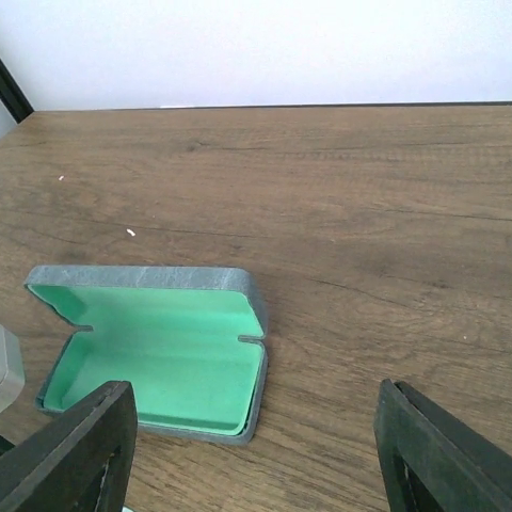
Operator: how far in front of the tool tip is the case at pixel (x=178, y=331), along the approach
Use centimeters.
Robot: 18.0 centimeters.
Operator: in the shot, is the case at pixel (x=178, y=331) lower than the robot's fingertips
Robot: No.
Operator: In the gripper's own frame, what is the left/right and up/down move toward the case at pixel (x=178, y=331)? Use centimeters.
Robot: Left: 5.5 centimeters, then down: 10.7 centimeters.
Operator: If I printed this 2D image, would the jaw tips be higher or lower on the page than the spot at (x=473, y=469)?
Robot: Higher.
